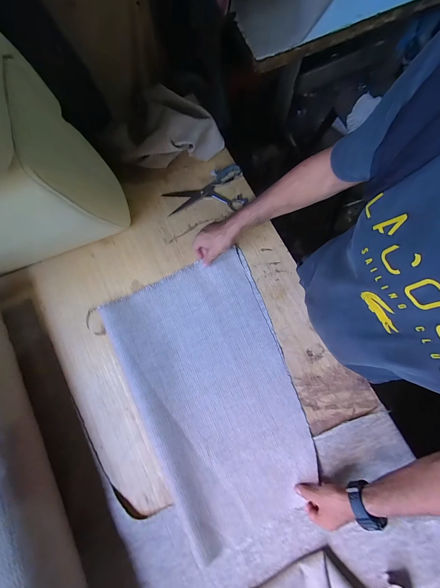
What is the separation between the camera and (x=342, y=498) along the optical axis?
1.463ft

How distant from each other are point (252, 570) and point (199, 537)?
0.133 m

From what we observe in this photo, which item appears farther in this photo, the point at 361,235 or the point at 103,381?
the point at 103,381

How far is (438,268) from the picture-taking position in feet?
0.696

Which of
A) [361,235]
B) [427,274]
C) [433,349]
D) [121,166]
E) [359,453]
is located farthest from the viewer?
[121,166]

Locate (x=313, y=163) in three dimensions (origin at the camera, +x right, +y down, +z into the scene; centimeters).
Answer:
(16.5, -23.0, 42.3)

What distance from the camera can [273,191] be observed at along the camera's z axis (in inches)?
18.47

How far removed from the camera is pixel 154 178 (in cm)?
71.1

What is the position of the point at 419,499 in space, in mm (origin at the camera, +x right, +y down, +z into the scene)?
(309, 317, 370)

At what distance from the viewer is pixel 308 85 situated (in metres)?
1.503

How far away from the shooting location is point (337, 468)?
1.794ft

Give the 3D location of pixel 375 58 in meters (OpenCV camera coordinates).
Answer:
(0.935, -1.408, 1.434)

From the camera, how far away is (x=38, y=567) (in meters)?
0.456

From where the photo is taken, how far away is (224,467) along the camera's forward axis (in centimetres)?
56.5

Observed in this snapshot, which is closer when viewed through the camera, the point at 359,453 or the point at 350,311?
the point at 350,311

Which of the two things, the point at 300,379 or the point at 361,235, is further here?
the point at 300,379

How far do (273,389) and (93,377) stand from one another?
0.461 meters

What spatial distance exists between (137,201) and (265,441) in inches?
28.70

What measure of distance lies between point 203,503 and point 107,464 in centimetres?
24.6

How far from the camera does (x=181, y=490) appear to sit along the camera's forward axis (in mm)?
556

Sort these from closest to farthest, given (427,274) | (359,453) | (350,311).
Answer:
(427,274) < (350,311) < (359,453)

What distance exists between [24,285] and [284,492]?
0.848 meters
